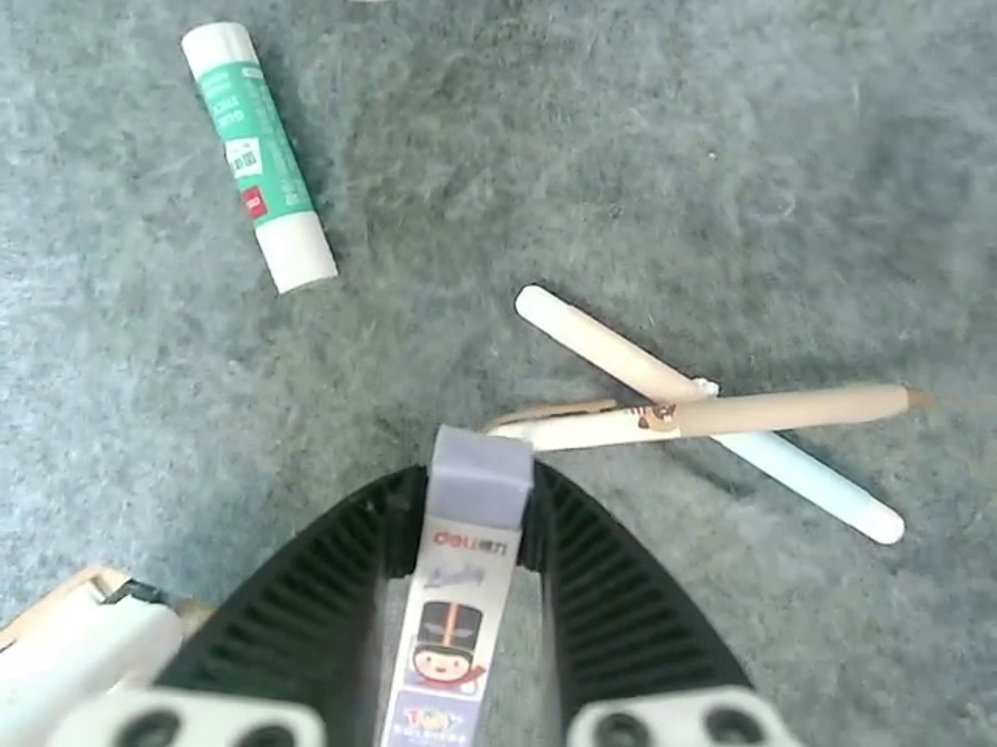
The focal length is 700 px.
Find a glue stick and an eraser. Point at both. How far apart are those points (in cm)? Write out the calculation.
Glue stick: at (257, 156), depth ≈ 21.4 cm
Eraser: at (460, 592), depth ≈ 12.7 cm
Difference across the image ≈ 12.6 cm
Depth difference = 21.4 - 12.7 = 8.7 cm
Straight-line distance = √(difference across the image² + depth difference²) = √(12.6² + 8.7²) = 15.3 cm
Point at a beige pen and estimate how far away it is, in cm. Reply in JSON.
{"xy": [779, 411], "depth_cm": 21.8}
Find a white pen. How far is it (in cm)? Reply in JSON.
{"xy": [608, 347], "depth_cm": 22.1}
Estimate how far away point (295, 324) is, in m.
0.239
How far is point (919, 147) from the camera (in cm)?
20.9
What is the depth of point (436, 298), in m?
0.232
